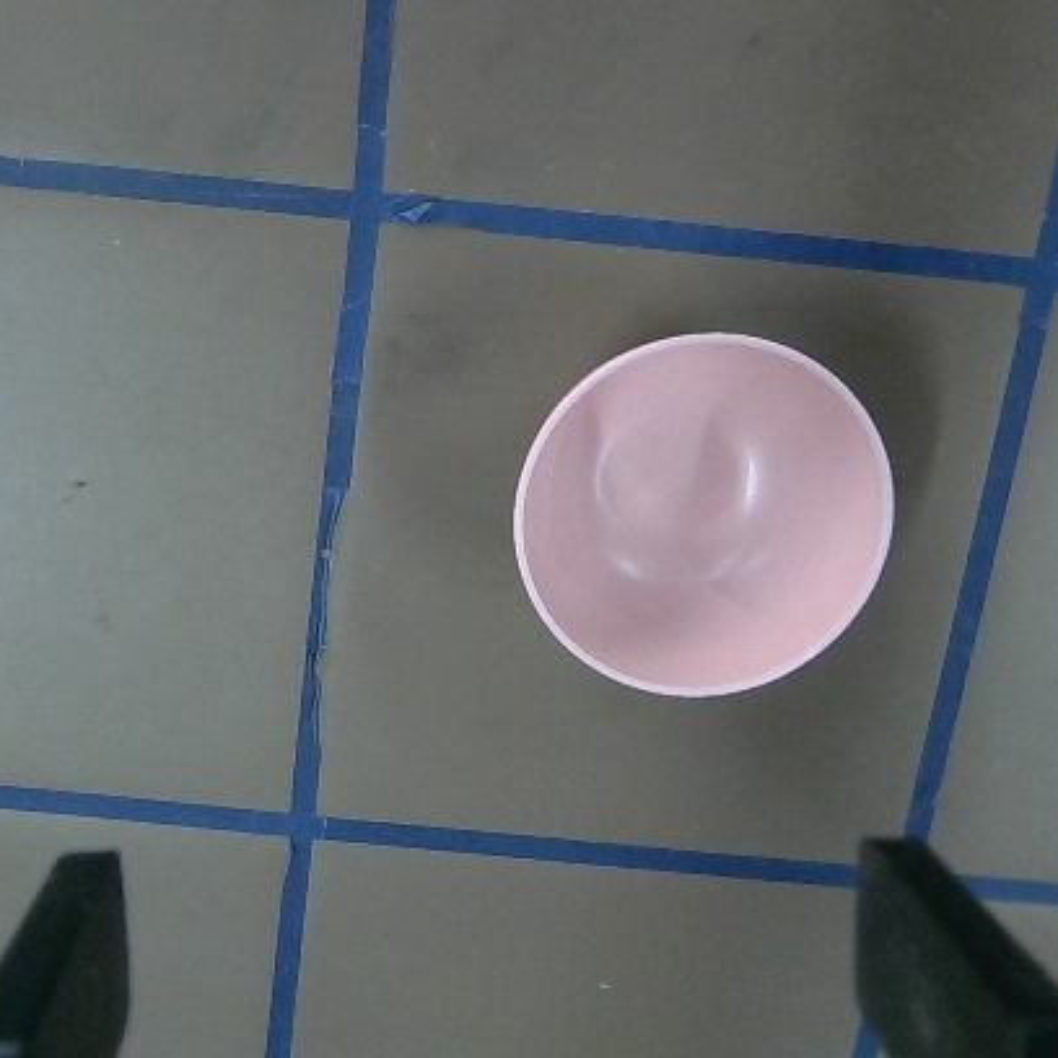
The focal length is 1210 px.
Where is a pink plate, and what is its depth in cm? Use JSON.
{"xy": [704, 493], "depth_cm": 43.2}
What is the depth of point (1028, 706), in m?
0.451
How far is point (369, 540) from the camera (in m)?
0.439
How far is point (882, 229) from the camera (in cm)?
41.1
